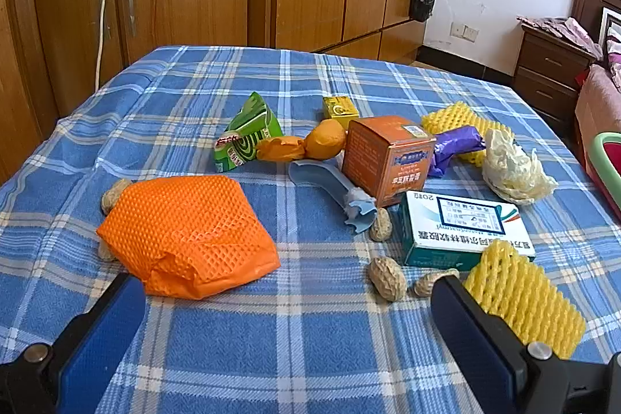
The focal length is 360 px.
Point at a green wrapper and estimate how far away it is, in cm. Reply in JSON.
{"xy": [254, 124], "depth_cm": 23.7}
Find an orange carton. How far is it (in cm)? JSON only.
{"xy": [388, 152], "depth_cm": 20.7}
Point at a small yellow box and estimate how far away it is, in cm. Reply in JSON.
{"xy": [338, 108], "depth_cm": 32.0}
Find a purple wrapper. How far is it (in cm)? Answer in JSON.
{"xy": [462, 139], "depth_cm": 27.2}
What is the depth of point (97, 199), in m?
0.221
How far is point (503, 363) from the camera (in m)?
0.061
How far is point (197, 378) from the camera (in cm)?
14.0
